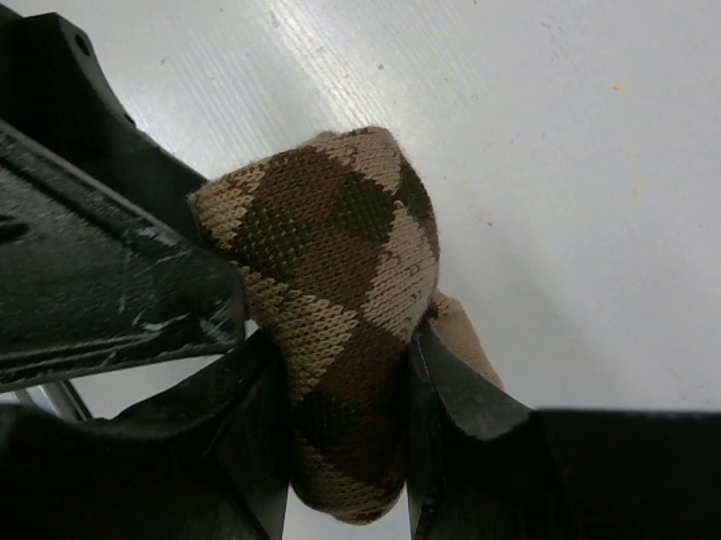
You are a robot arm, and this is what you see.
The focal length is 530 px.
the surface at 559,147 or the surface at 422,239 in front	the surface at 422,239
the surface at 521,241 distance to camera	33.5 centimeters
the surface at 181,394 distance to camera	8.3 centimeters
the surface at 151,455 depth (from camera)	3.3 centimeters
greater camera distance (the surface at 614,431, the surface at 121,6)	the surface at 121,6
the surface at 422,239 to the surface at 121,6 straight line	33.3 centimeters
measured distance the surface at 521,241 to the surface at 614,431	31.4 centimeters
